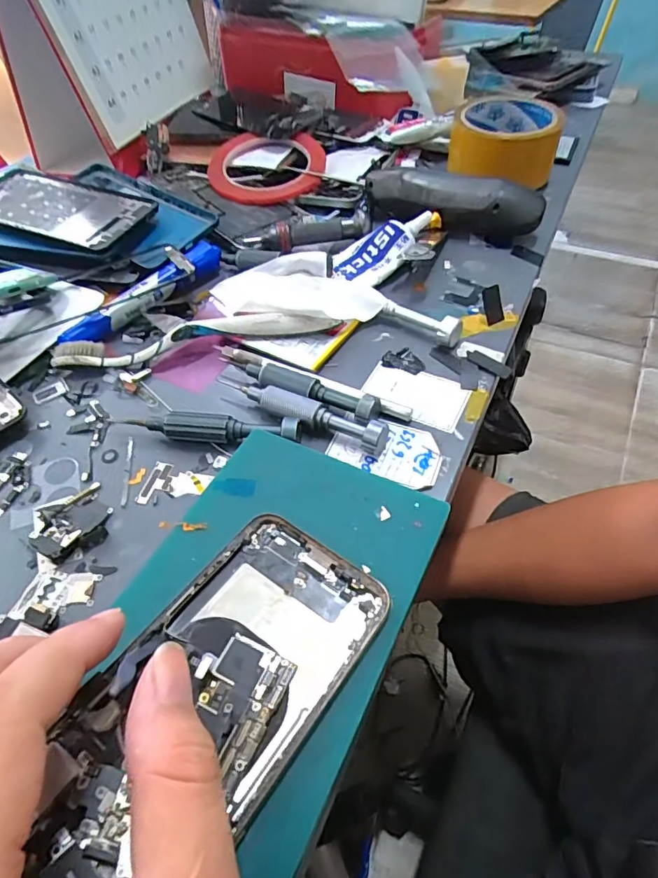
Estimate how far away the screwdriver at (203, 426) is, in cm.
27.6
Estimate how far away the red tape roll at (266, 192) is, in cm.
46.8
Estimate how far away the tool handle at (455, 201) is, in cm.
41.1
